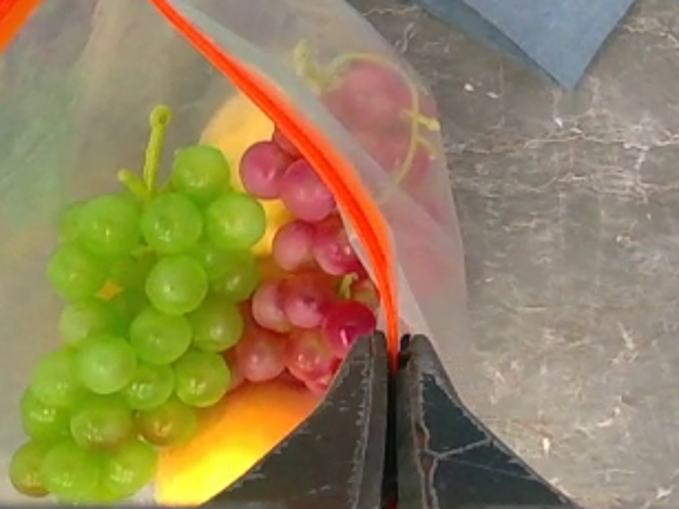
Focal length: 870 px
Q1. The point at (556, 381) and the point at (408, 399): which of them is farther from the lens?
A1. point at (556, 381)

Q2. The point at (622, 209) is how far from the camera? [meters]
A2. 0.356

Q3. If you measured from the camera, would the point at (465, 198) or the point at (412, 412) be closer?
A3. point at (412, 412)

Q4. What's the depth to the point at (487, 156)? [meters]
A4. 0.361

Q5. From where this photo was taken, how far away is the point at (662, 364)? [meters]
A5. 0.354

